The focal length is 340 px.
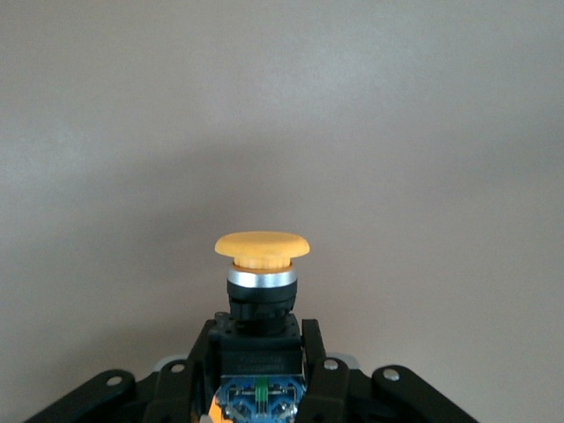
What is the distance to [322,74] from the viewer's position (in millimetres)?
378

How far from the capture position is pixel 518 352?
488mm

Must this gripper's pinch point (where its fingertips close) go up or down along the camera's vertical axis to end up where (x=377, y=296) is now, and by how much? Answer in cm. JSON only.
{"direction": "down", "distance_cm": 5.2}

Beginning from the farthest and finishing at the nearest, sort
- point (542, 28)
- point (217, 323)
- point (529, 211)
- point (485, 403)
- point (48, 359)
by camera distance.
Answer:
point (485, 403) → point (48, 359) → point (529, 211) → point (542, 28) → point (217, 323)

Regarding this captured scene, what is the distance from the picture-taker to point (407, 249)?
438 mm

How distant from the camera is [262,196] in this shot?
41.4cm

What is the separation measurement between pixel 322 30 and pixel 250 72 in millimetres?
90

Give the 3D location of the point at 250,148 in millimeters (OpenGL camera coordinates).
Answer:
(-39, 75, -398)

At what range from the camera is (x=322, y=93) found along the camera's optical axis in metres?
0.384

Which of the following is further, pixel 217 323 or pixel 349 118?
pixel 349 118

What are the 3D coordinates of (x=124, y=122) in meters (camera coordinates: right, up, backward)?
(-0.181, 0.104, -0.386)

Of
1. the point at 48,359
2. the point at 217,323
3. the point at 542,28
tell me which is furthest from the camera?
the point at 48,359

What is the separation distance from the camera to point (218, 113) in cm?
38.7

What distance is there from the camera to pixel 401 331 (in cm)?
47.2

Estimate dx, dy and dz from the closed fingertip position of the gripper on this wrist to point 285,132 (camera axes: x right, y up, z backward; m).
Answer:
(0.013, 0.153, -0.230)

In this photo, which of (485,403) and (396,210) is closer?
(396,210)

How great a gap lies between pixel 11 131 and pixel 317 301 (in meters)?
0.419

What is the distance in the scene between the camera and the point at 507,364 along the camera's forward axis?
0.493 metres

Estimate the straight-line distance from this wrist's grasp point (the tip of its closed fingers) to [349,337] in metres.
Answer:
0.343

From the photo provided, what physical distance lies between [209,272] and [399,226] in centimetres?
24.9

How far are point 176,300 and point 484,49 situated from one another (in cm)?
47.5

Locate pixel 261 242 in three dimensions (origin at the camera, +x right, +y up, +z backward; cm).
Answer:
(-0.9, -1.2, -13.5)

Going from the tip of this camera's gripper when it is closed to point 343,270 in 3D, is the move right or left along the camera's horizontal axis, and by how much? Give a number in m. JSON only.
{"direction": "right", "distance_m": 0.088}

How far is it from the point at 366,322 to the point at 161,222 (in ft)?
0.986

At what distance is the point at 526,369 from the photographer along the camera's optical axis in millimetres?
496

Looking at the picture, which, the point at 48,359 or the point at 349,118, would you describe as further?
the point at 48,359
